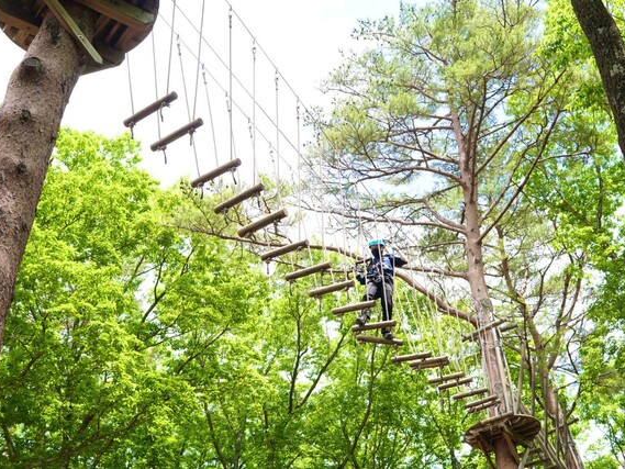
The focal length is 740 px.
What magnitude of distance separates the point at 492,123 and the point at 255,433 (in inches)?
276

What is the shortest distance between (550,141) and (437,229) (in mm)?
2376

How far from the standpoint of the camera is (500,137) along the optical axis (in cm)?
1261

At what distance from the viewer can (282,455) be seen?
12960 mm

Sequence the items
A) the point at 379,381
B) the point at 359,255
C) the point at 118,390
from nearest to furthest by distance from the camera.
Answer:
1. the point at 118,390
2. the point at 359,255
3. the point at 379,381

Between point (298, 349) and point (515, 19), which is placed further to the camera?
point (298, 349)

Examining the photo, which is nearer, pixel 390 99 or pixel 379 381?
pixel 390 99

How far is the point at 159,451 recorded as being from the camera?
40.1 ft

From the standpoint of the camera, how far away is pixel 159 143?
202 inches

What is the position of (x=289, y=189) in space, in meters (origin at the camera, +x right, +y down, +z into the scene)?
(-0.38, -0.75, 12.20)

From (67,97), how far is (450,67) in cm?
767

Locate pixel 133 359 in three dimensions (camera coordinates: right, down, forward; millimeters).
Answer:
(-2350, 1644, 9674)

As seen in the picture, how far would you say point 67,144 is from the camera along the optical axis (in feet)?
41.2

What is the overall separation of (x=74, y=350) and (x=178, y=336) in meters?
2.45

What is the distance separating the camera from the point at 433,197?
13.3m

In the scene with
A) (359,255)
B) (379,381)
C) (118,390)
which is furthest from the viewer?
(379,381)

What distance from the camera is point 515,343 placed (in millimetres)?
13133

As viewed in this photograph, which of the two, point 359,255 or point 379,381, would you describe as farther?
point 379,381

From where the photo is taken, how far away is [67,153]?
12608 millimetres

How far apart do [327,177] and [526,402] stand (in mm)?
6461

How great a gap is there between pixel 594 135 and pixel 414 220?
320cm

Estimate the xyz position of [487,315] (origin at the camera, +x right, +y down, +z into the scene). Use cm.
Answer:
(241, 112, 1017)

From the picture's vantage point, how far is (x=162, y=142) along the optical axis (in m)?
5.14
